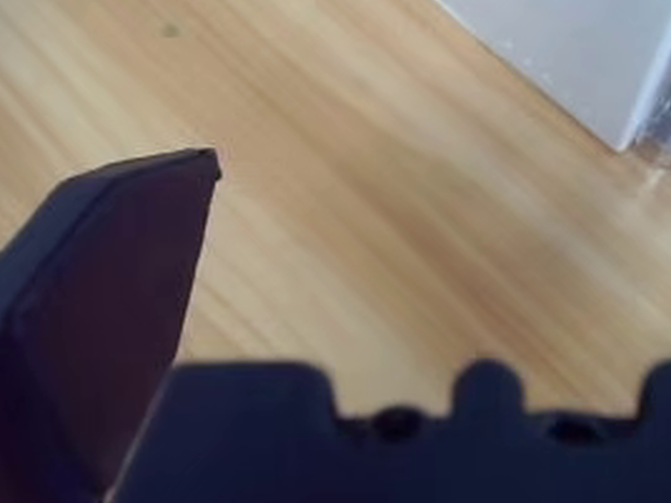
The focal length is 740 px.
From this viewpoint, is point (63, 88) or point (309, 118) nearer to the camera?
point (309, 118)

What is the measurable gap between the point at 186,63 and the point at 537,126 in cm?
17.4

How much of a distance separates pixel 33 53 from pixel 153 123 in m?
0.075

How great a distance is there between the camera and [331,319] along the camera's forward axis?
0.341m

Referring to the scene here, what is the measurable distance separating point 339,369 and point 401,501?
286 mm

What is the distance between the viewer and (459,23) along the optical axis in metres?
0.353

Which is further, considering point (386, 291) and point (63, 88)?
point (63, 88)

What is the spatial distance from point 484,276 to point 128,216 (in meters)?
0.245

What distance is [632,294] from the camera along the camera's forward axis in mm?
311

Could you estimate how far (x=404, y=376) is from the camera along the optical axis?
1.078ft

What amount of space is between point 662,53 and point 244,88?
0.211 m

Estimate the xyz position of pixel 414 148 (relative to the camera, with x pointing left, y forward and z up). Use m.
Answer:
(-0.036, 0.347, 0.048)

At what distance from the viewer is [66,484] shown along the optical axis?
0.094m

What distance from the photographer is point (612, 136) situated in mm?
310

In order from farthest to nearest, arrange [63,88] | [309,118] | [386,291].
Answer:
1. [63,88]
2. [309,118]
3. [386,291]

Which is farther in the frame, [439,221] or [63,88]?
[63,88]

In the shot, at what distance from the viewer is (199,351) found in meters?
0.352

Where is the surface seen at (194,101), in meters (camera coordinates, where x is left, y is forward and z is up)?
(0.067, 0.376, 0.073)

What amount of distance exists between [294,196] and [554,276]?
0.126m

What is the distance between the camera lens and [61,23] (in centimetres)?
40.0

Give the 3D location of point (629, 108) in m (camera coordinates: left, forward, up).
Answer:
(-0.114, 0.273, 0.056)

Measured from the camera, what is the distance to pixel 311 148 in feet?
1.176

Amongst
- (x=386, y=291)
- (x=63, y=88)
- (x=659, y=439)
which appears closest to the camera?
(x=659, y=439)
